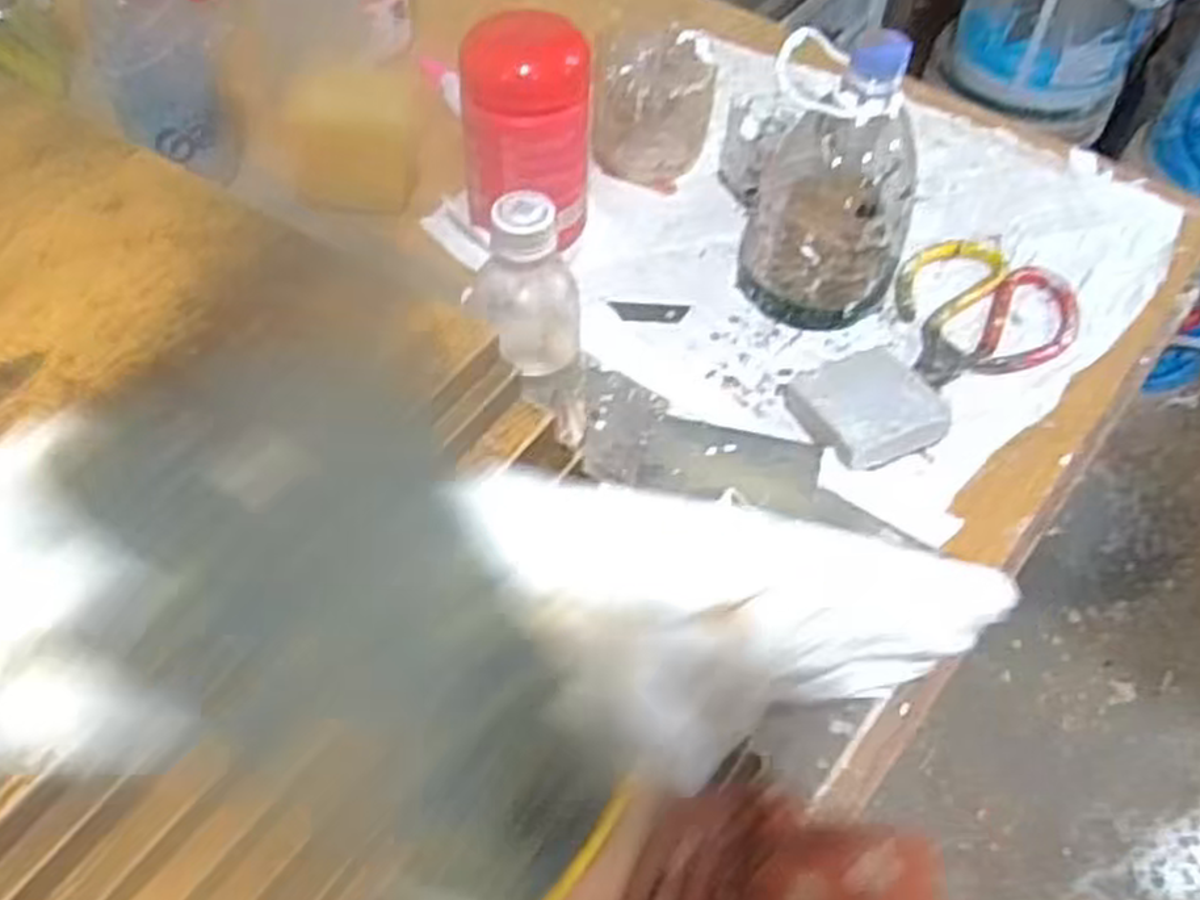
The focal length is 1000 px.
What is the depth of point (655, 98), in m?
0.681
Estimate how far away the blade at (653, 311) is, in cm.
66.7
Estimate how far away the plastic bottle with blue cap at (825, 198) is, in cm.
62.3
